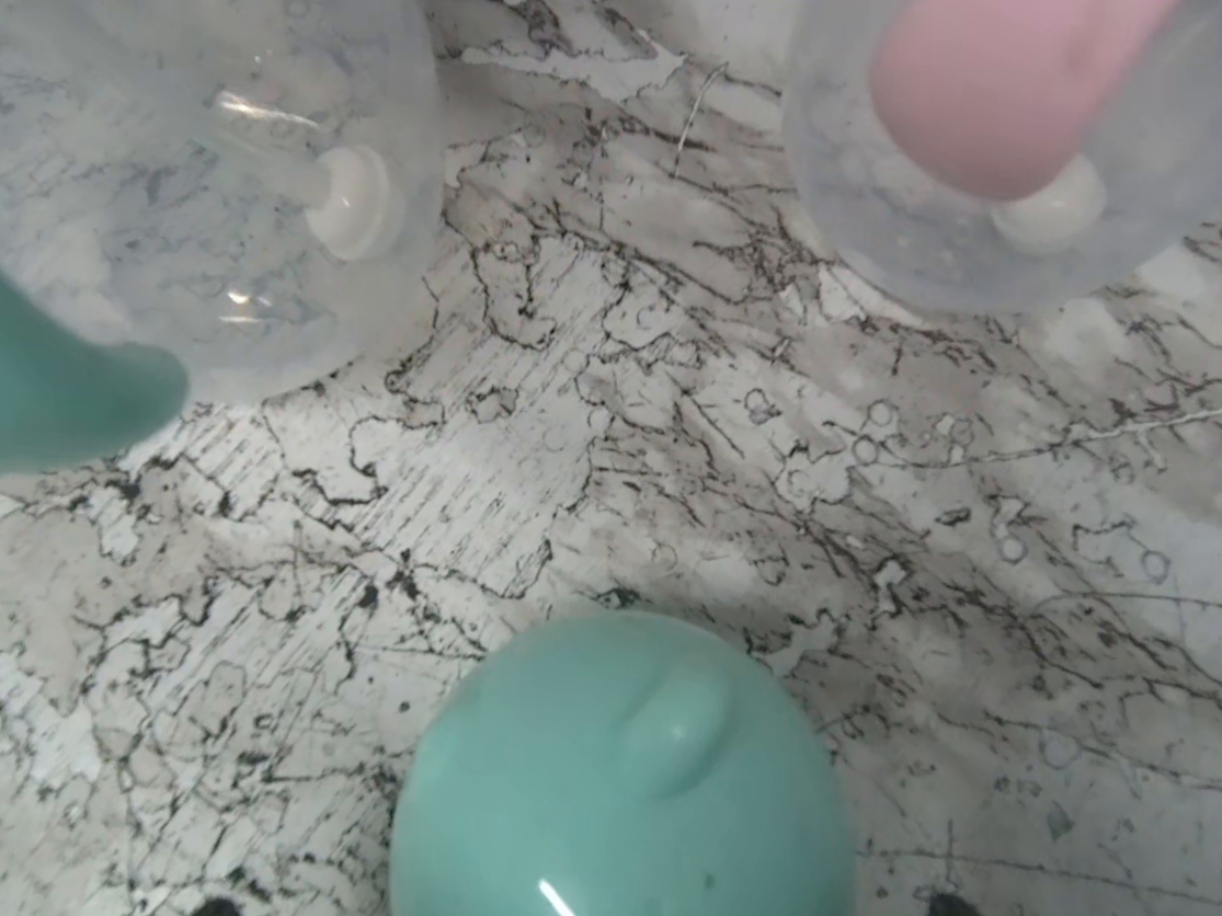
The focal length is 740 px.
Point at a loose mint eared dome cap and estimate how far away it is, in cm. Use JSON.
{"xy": [619, 882], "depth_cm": 8.2}
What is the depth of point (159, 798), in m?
0.125
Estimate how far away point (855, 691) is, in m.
0.137
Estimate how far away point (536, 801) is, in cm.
8.2
